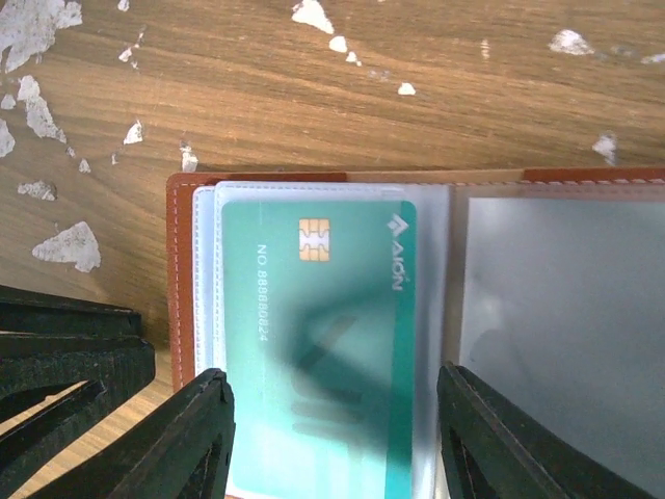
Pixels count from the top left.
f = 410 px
**Question:** How far is the point at (x=209, y=262) from where the picture was taken (cm)?
**Answer:** Around 11.7 centimetres

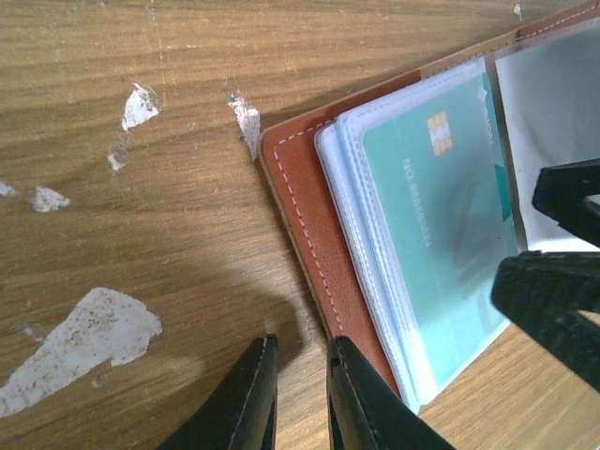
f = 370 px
**Question:** How far is the point at (x=516, y=219) from where the picture was taken (cm)?
**Answer:** Around 12.8 centimetres

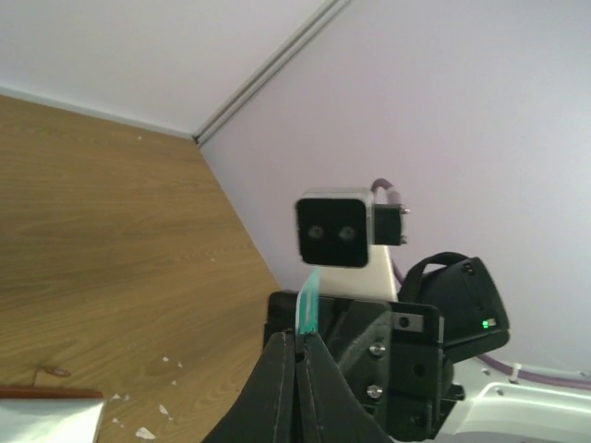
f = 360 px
**Question:** How far is the point at (x=58, y=363) from where the picture was taken (cm)?
**Answer:** Around 36.6 centimetres

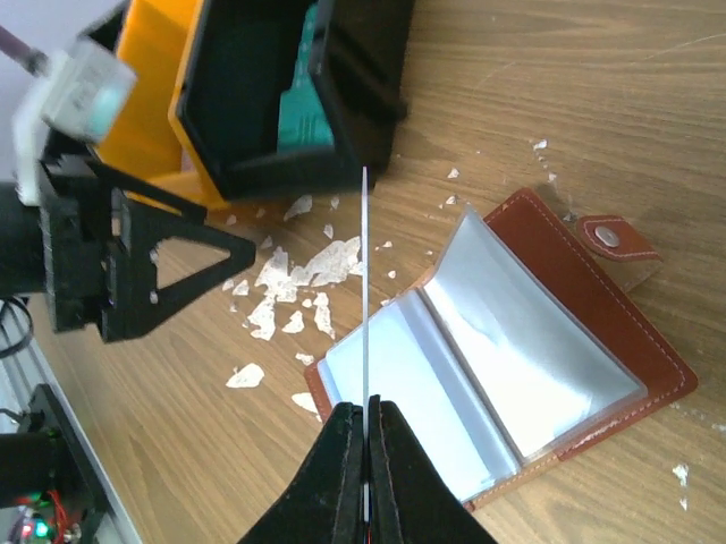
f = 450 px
**Question:** How far is the point at (x=653, y=235) from where the picture was taken (cm)?
**Answer:** Around 17.5 centimetres

